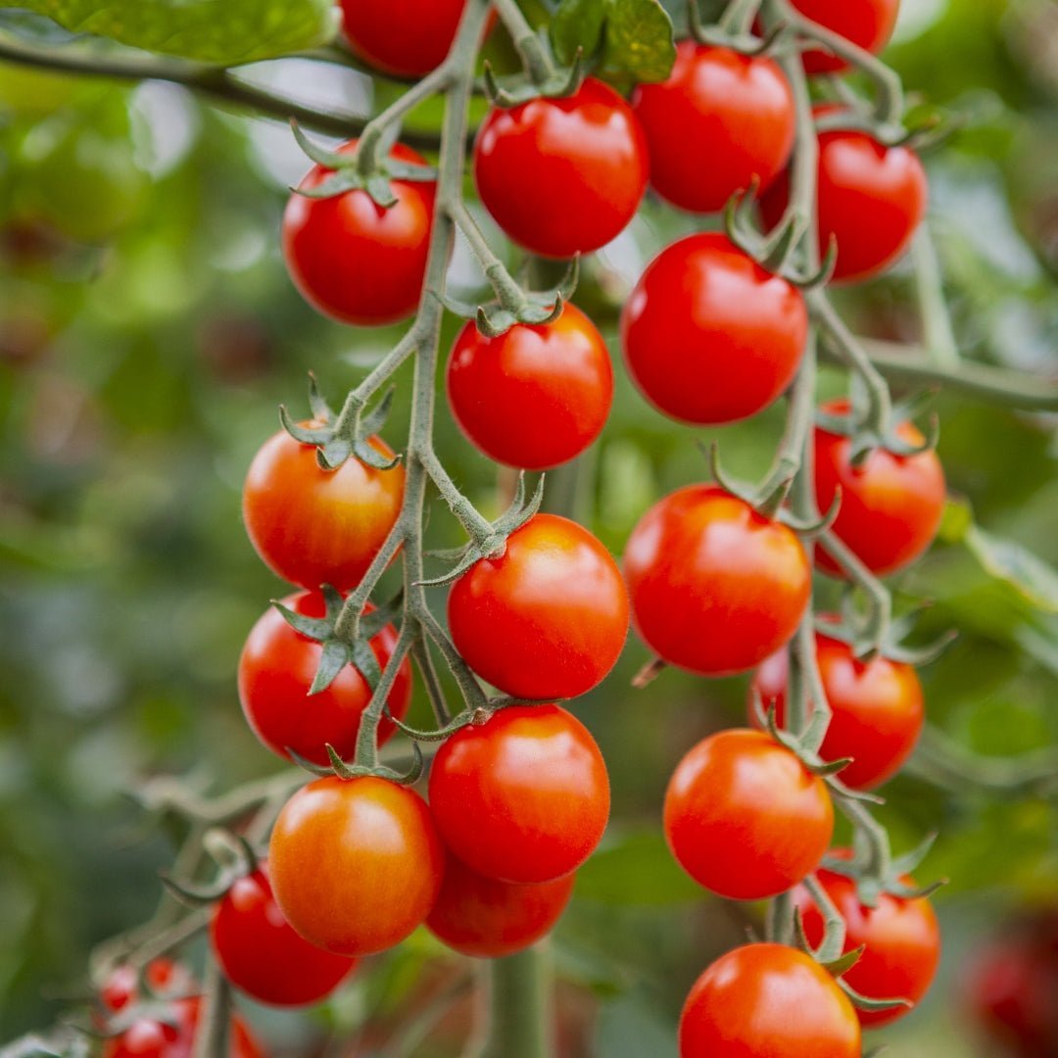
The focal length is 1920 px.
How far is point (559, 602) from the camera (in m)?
0.27
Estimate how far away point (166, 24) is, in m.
0.30
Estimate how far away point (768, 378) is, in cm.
30.5
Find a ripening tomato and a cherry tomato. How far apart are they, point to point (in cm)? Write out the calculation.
Ripening tomato: pixel (712, 332), depth ≈ 30.2 cm
Cherry tomato: pixel (713, 582), depth ≈ 29.2 cm
Offset across the image ≈ 3.9 cm
Depth offset = 30.2 - 29.2 = 1.0 cm
Distance = sqrt(offset across the image^2 + depth offset^2) = sqrt(3.9^2 + 1.0^2) = 4.0 cm
